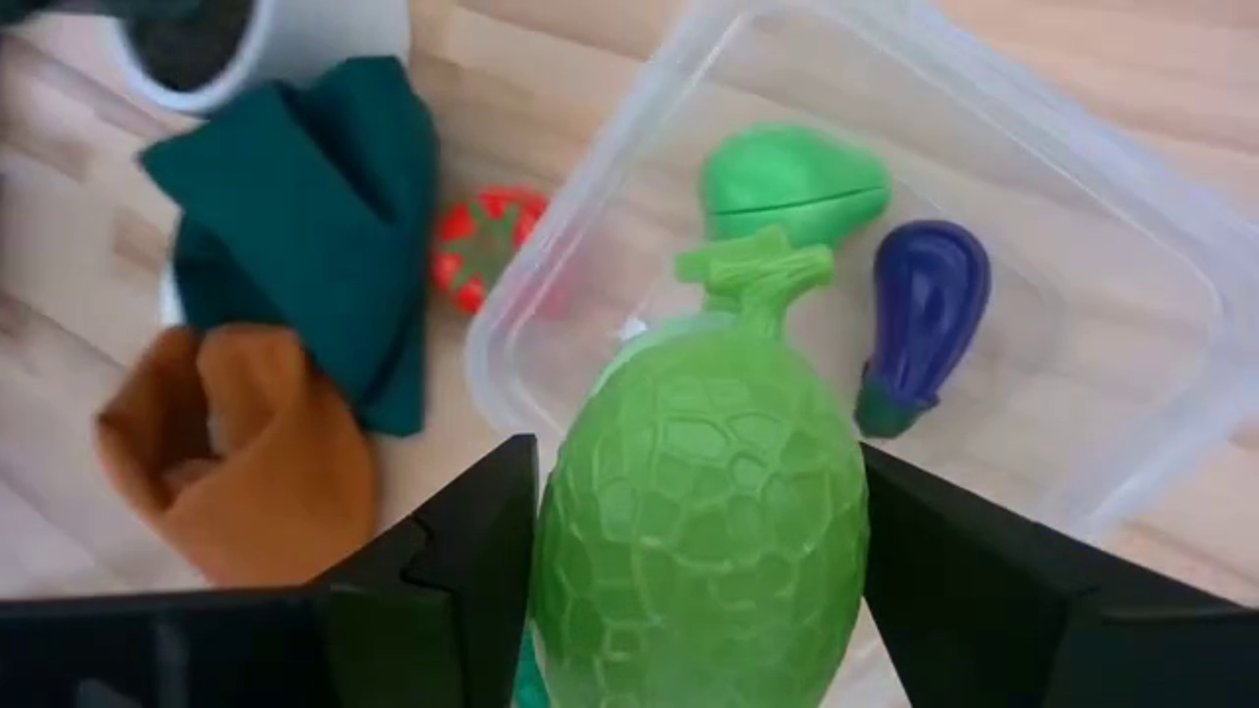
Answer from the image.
Quick question, how long is the purple eggplant? Use a full sentence.
=> The longest side of the purple eggplant is approximately 63 mm.
How far away from the viewer does the purple eggplant sit? Use a full sentence.
=> The purple eggplant sits 202 mm from the camera.
